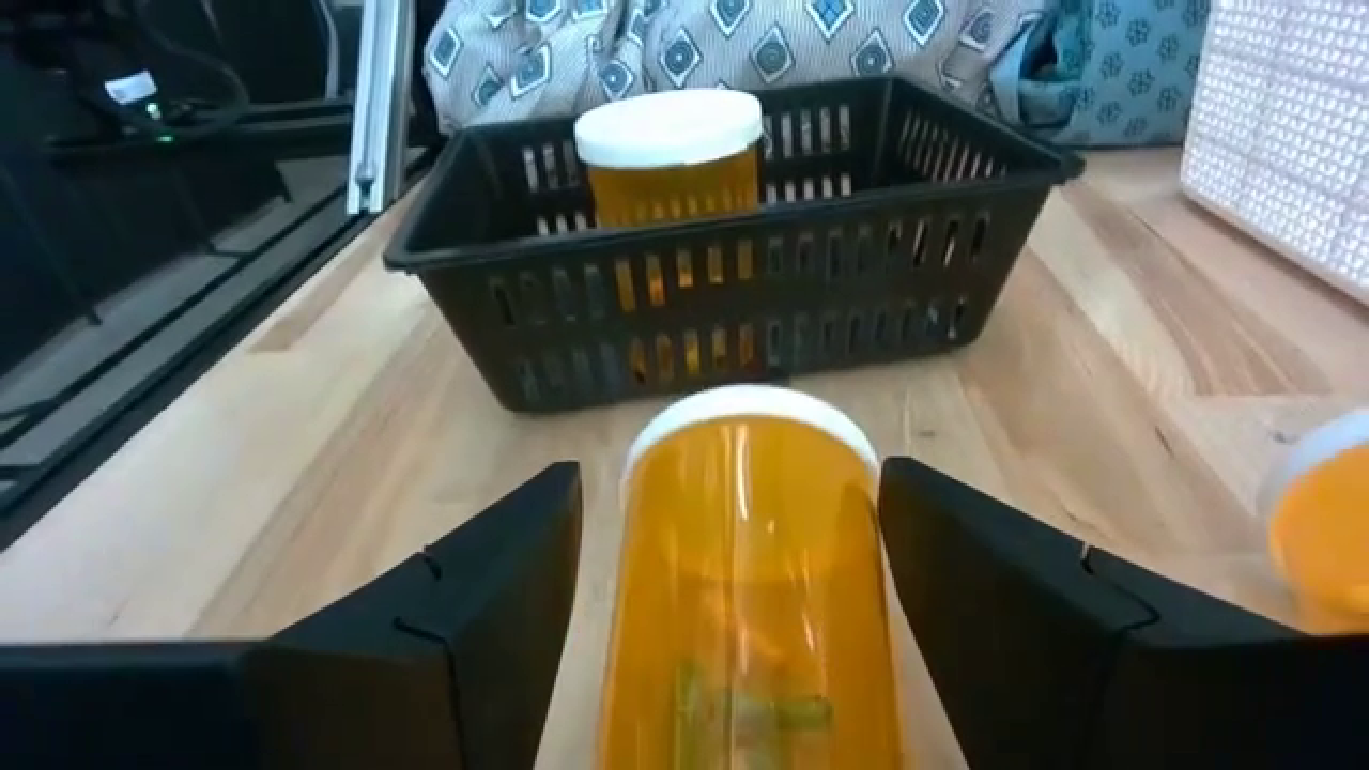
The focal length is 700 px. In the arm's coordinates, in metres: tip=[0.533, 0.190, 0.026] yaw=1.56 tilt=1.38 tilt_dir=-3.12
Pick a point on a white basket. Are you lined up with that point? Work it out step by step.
White basket: at (1275, 148)
Going straight down, the gripper lands at: (746, 503)
Error right in the picture ≈ 0.172 m
Error up in the picture ≈ 0.131 m
Picture right, in the arm's axes = (cos(yaw), sin(yaw)) = (cos(1.56), sin(1.56)) = (0.011, 1.000)
Picture up, in the arm's axes = (-sin(yaw), cos(yaw)) = (-1.000, 0.011)
Move = error right · picture right + error up · picture up = 0.172 · (0.011, 1.000) + 0.131 · (-1.000, 0.011) = (-0.129, 0.173) m
New position = tip + move = (0.533, 0.190) + (-0.129, 0.173) = (0.404, 0.363) m
Distance to move = √((-0.129)² + 0.173²) = 0.216 m
Lined up (within 0.02 m)? 0.216 ≥ 0.02, so no
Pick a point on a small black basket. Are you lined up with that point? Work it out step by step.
Small black basket: at (848, 279)
Going straight down, the gripper lands at: (746, 503)
Error right in the picture ≈ 0.030 m
Error up in the picture ≈ 0.072 m
Picture right, in the arm's axes = (cos(yaw), sin(yaw)) = (cos(1.56), sin(1.56)) = (0.011, 1.000)
Picture up, in the arm's axes = (-sin(yaw), cos(yaw)) = (-1.000, 0.011)
Move = error right · picture right + error up · picture up = 0.030 · (0.011, 1.000) + 0.072 · (-1.000, 0.011) = (-0.072, 0.031) m
New position = tip + move = (0.533, 0.190) + (-0.072, 0.031) = (0.461, 0.221) m
Distance to move = √((-0.072)² + 0.031²) = 0.078 m
Lined up (within 0.02 m)? 0.078 ≥ 0.02, so no
